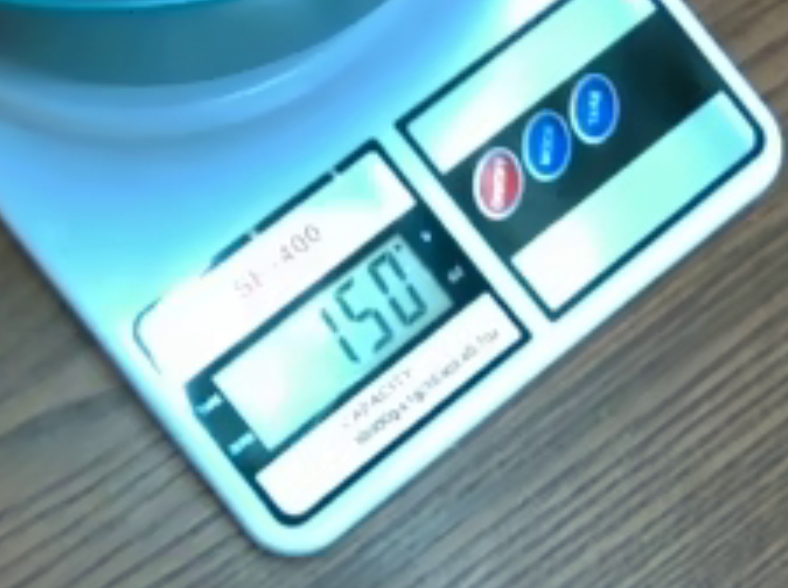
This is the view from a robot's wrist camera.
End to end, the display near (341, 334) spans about 51 millimeters.
